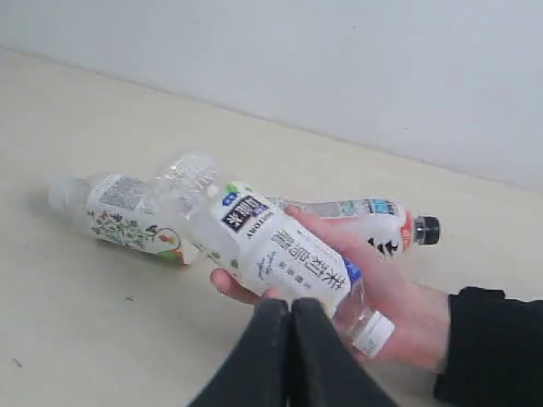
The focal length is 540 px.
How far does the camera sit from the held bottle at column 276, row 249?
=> The held bottle at column 276, row 249 lies at roughly 32.4 cm from the camera.
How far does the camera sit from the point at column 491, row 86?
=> The point at column 491, row 86 lies at roughly 64.0 cm from the camera.
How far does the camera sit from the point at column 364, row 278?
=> The point at column 364, row 278 lies at roughly 38.0 cm from the camera.
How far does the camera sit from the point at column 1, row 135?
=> The point at column 1, row 135 lies at roughly 73.3 cm from the camera.
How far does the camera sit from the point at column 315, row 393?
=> The point at column 315, row 393 lies at roughly 8.0 cm from the camera.
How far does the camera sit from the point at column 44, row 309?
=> The point at column 44, row 309 lies at roughly 51.3 cm from the camera.
